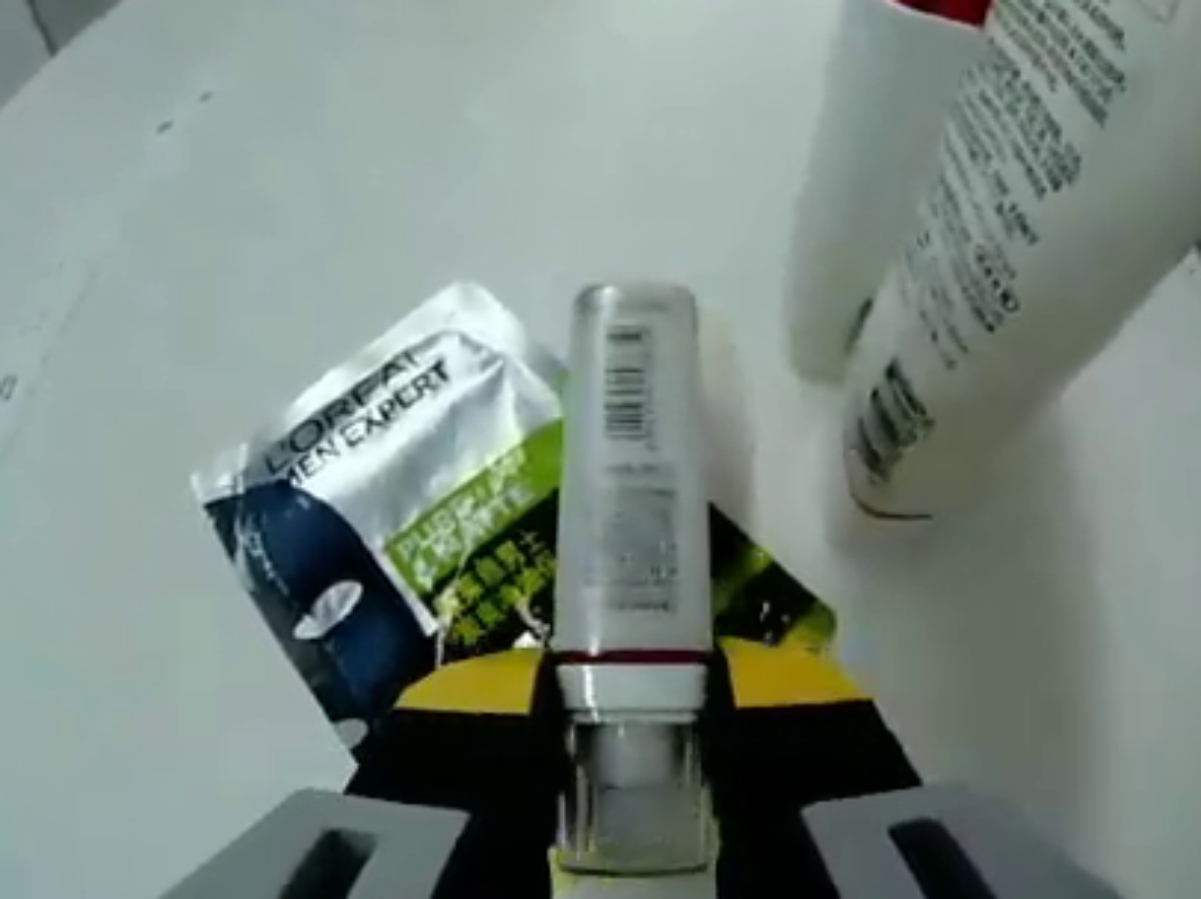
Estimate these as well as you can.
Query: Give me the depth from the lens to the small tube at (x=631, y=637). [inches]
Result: 4.0 inches.
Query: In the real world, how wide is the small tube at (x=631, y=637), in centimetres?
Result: 2.7 centimetres.
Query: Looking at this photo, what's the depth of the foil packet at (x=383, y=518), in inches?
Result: 6.5 inches.
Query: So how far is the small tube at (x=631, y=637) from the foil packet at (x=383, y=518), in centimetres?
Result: 9.2 centimetres.
